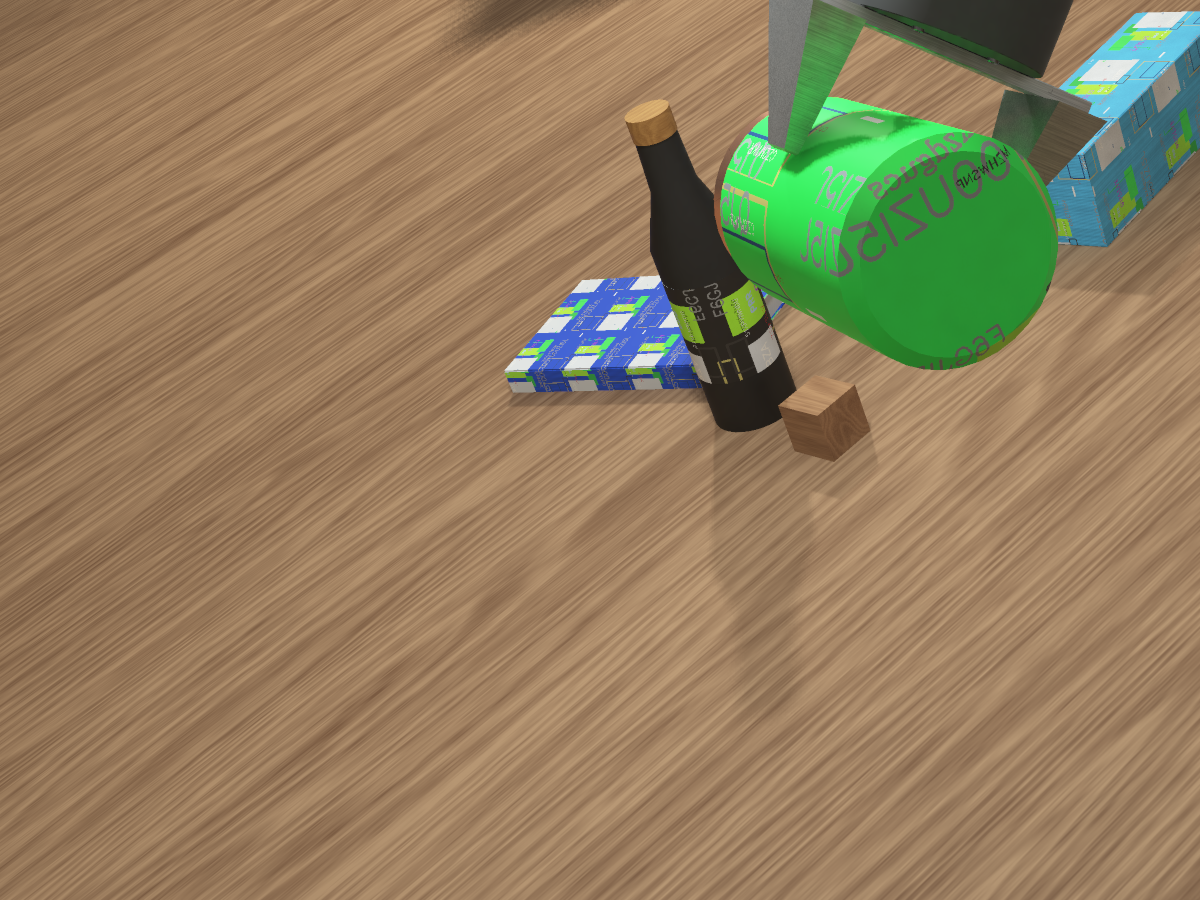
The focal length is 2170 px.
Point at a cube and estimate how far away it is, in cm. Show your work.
Location: (824, 418)
Edges: (810, 379), (838, 456)
Apparent size = sqrt((838 - 810)^2 + (456 - 379)^2) = 82 px
Physical size: about 5.5 cm
Depth = focal length * physical size / apparent size = 2170 * 5.5 / 82 = 145.5 cm
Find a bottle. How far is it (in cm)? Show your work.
Location: (708, 283)
Edges: (641, 104), (765, 426)
Apparent size = sqrt((765 - 641)^2 + (426 - 104)^2) = 345 px
Physical size: about 23.6 cm
Depth = focal length * physical size / apparent size = 2170 * 23.6 / 345 = 148.4 cm
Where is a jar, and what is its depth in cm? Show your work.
Location: (892, 232)
Edges: (833, 328), (936, 123)
Apparent size = sqrt((936 - 833)^2 + (328 - 123)^2) = 229 px
Physical size: about 8.4 cm
Depth = focal length * physical size / apparent size = 2170 * 8.4 / 229 = 79.6 cm
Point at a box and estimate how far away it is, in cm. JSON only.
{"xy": [1138, 129], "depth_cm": 152.2}
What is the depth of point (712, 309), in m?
1.43
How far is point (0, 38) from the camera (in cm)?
311.2
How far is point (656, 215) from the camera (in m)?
1.41
